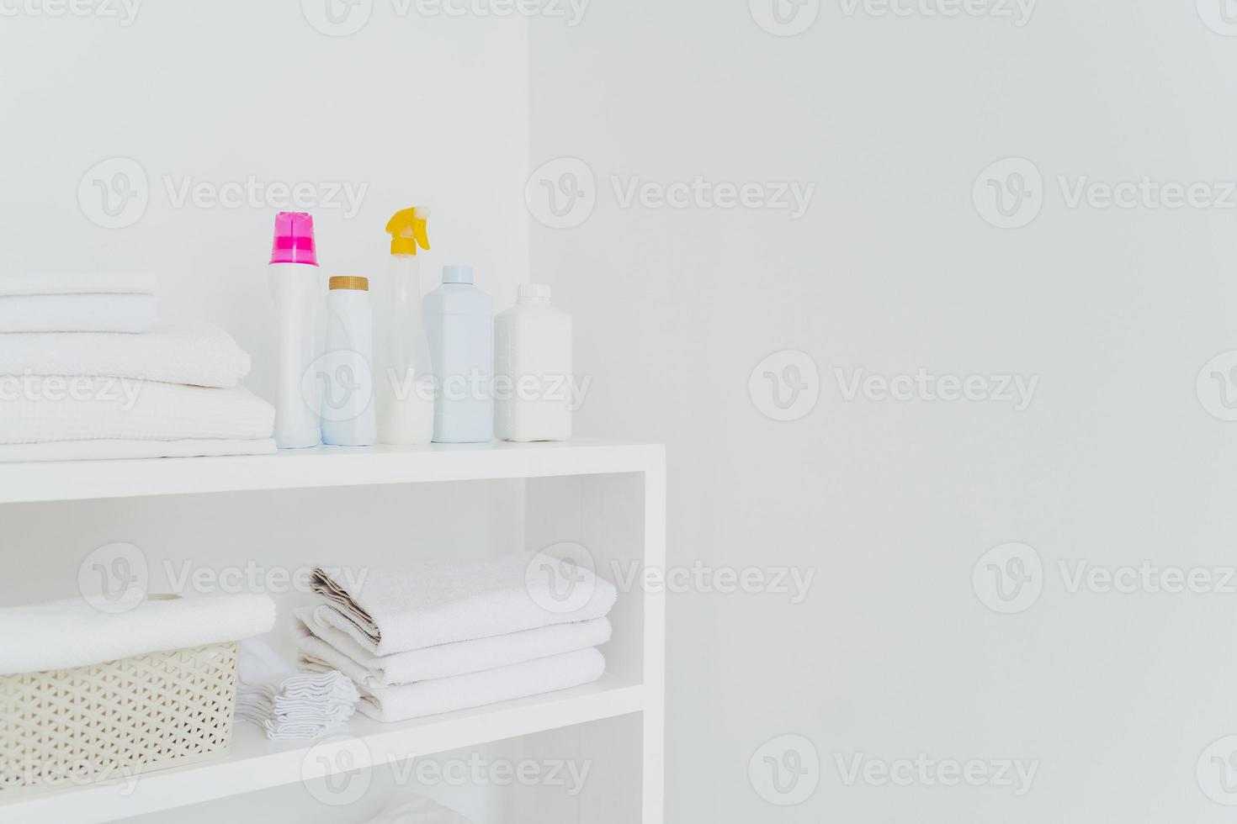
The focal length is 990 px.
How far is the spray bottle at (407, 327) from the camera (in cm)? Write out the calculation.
Opposite edges: (406, 208), (404, 445)
Real span ≈ 24.9 cm
Span in pixels = √((406 − 404)² + (445 − 208)²) = 237 px
Depth = focal length × real span ÷ span in pixels = 990 × 24.9 ÷ 237 = 104.0 cm
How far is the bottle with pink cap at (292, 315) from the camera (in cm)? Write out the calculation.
Opposite edges: (292, 210), (300, 449)
Real span ≈ 23.6 cm
Span in pixels = √((300 − 292)² + (449 − 210)²) = 239 px
Depth = focal length × real span ÷ span in pixels = 990 × 23.6 ÷ 239 = 97.8 cm
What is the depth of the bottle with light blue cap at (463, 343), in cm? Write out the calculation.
Opposite edges: (459, 265), (459, 444)
Real span ≈ 19.2 cm
Span in pixels = 444 − 265 = 179 px
Depth = focal length × real span ÷ span in pixels = 990 × 19.2 ÷ 179 = 106.2 cm
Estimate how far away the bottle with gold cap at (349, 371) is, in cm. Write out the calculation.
Opposite edges: (349, 276), (348, 447)
Real span ≈ 17.3 cm
Span in pixels = √((349 − 348)² + (447 − 276)²) = 171 px
Depth = focal length × real span ÷ span in pixels = 990 × 17.3 ÷ 171 = 100.2 cm
